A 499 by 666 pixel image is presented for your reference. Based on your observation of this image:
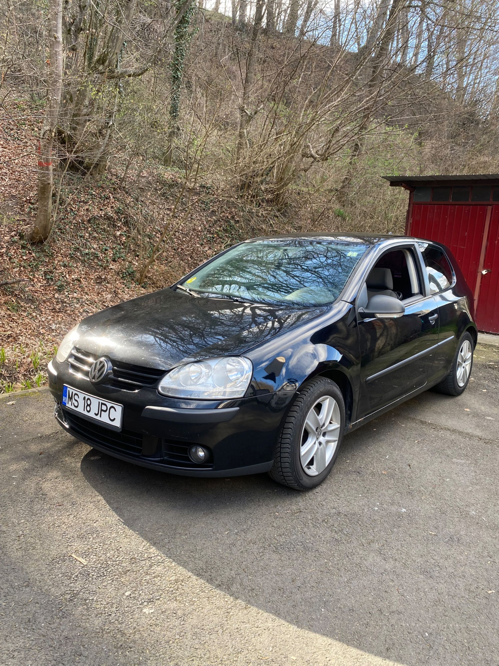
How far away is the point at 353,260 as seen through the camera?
3.87 m

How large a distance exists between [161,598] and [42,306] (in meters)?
6.13

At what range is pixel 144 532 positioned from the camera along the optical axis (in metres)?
2.66

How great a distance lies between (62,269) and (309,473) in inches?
267

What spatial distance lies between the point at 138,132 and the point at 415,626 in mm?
10378

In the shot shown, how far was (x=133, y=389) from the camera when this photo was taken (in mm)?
2836

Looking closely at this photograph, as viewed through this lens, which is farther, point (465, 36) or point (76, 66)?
point (465, 36)

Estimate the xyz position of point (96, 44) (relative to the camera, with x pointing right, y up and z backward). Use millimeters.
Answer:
(-2731, 5159, -9250)

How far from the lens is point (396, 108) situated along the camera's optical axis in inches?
488

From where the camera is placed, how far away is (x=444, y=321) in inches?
182

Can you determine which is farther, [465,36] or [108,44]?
[465,36]

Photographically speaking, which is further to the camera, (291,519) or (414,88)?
(414,88)

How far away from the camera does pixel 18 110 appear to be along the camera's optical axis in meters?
7.97

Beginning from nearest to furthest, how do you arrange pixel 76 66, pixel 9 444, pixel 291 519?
pixel 291 519 → pixel 9 444 → pixel 76 66

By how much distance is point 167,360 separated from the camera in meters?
2.84

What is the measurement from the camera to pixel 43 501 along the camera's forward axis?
2902 mm

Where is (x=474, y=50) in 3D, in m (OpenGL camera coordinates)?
(5.37, 6.74, -12.33)

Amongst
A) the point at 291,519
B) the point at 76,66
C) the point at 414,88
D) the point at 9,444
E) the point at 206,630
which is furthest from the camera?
the point at 414,88

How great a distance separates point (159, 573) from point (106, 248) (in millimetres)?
8279

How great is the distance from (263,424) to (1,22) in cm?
696

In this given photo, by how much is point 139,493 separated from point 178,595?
0.87m

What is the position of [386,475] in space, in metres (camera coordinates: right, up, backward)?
(0.93, -0.96, -3.50)

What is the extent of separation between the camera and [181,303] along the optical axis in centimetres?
368
